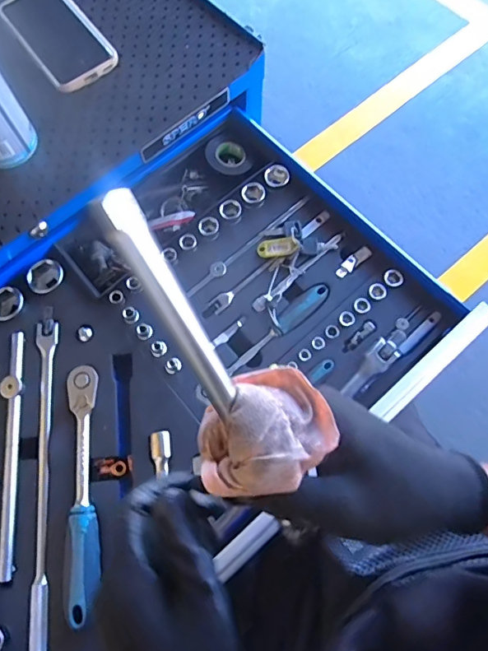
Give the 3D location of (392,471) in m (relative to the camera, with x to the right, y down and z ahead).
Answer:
(0.083, 0.082, 0.274)

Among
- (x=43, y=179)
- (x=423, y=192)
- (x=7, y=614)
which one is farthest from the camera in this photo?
(x=423, y=192)

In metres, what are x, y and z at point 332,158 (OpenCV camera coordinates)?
(0.292, -0.552, 1.557)

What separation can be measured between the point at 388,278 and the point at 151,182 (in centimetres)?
31.0

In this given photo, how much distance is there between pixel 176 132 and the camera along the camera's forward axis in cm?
54.4

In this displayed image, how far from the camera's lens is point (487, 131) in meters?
1.552

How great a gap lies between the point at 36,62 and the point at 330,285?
16.89 inches

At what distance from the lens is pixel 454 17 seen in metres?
1.687

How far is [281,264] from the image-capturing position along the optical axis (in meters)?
0.548

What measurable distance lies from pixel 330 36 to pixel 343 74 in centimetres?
13.3

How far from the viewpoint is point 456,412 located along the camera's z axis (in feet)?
4.277

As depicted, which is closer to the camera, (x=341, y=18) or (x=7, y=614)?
(x=7, y=614)

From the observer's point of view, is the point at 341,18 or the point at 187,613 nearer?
the point at 187,613

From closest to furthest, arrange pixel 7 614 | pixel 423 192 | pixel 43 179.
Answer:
pixel 7 614
pixel 43 179
pixel 423 192

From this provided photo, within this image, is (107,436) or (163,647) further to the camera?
(107,436)

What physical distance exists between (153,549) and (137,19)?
576 millimetres

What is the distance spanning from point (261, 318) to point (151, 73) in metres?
0.313

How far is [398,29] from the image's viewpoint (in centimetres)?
160.9

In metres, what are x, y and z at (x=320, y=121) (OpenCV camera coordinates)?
(0.282, -0.754, 1.733)

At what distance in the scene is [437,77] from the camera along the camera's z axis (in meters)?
1.574

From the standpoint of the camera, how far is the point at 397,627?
0.341 m

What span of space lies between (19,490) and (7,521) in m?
0.029

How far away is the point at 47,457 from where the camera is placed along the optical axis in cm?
48.7
